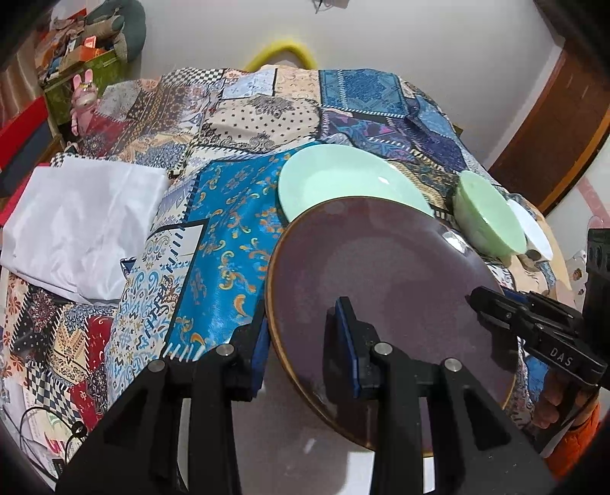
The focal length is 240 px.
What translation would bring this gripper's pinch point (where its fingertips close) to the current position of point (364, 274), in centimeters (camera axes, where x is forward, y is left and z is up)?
(1.9, -3.8, 1.7)

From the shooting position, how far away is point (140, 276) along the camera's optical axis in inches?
8.58

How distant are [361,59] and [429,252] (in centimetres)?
149.5

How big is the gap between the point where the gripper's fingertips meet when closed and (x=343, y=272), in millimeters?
33

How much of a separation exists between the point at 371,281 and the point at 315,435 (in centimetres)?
11.2

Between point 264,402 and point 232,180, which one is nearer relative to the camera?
point 264,402

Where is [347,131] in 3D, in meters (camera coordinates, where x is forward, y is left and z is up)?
(0.320, -0.063, 0.173)

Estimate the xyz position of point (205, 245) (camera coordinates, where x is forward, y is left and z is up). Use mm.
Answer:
(198, 91, 1)

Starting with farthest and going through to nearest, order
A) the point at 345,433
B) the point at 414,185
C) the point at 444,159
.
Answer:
the point at 444,159 → the point at 414,185 → the point at 345,433

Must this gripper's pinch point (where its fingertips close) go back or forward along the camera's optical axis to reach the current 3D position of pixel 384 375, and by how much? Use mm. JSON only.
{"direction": "back", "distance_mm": 63}

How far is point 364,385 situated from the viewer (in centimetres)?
6.5

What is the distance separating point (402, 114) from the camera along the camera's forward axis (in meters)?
0.548

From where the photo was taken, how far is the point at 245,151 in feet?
1.253

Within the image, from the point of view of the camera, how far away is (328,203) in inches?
6.44

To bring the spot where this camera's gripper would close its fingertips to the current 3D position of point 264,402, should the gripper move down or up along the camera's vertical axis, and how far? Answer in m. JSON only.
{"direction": "down", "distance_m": 0.064}

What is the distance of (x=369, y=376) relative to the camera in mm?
68

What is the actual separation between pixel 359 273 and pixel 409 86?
75.4cm

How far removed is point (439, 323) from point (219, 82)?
2.709ft

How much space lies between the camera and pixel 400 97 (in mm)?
553

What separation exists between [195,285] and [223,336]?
0.053 meters

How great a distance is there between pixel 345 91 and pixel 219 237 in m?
0.622

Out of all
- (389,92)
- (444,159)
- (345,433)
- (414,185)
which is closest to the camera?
(345,433)

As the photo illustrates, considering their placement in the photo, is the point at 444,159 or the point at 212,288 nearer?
the point at 212,288

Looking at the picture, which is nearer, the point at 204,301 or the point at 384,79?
the point at 204,301

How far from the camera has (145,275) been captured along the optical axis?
0.710ft

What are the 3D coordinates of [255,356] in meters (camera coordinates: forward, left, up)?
(0.079, 0.019, -0.041)

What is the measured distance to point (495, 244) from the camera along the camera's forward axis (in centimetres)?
21.1
